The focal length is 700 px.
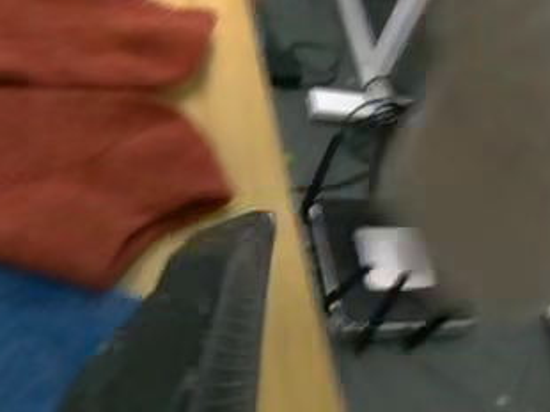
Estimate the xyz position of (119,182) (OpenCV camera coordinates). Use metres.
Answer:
(-0.060, -0.010, 0.282)

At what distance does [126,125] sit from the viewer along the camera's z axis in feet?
0.989

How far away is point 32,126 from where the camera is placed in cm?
29.0

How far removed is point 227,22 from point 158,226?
140 millimetres

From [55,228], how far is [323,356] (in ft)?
0.366

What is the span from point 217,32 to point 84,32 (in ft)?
0.224

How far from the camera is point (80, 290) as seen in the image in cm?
25.4

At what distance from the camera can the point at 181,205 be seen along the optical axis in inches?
11.11

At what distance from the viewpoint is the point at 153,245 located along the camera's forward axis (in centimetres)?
27.5

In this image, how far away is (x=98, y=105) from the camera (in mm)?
305

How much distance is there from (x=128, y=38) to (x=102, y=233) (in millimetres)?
112

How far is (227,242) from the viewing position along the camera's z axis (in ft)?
0.288

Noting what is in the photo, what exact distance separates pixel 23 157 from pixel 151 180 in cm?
4.9

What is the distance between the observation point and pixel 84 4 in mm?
339

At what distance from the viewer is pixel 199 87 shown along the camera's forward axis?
333mm

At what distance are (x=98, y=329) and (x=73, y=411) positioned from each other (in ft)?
0.610

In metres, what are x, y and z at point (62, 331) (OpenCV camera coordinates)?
(-0.069, 0.041, 0.243)

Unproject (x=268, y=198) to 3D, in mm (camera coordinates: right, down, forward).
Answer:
(-2, -3, 307)
